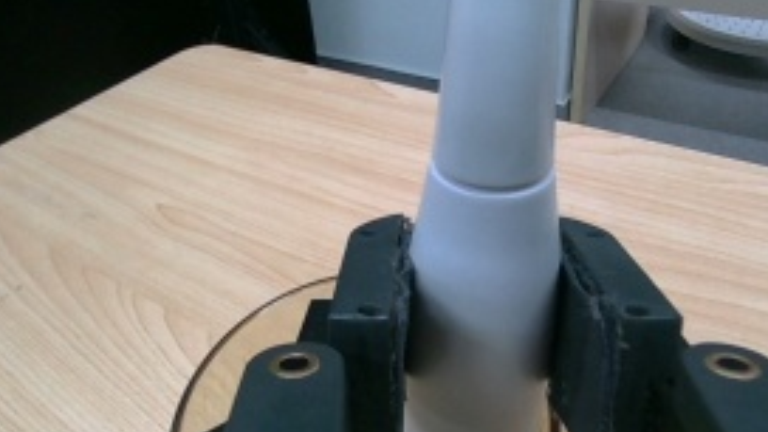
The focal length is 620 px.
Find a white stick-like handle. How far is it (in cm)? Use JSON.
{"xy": [487, 238], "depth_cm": 8.4}
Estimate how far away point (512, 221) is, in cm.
8.3
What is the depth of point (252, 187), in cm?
35.8
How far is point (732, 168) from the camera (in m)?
0.339
